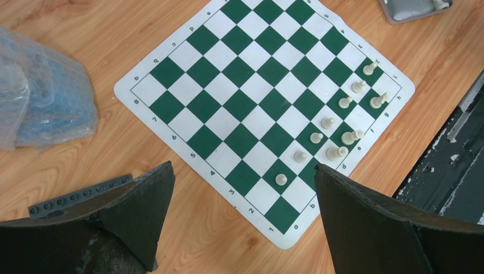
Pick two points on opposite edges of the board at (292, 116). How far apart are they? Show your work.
Real size ≈ 33.4 cm
Edge pixels: (189, 19), (351, 171)
Apparent size = √((351 − 189)² + (171 − 19)²) = 222 px
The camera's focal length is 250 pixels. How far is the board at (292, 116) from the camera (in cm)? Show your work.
Depth = focal length × real size / apparent size = 250 × 33.4 / 222 = 37.6 cm
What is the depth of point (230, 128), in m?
0.35
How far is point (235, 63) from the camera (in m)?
0.37
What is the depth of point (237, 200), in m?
0.34
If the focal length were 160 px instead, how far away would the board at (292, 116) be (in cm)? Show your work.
Depth = focal length × real size / apparent size = 160 × 33.4 / 222 = 24.1 cm
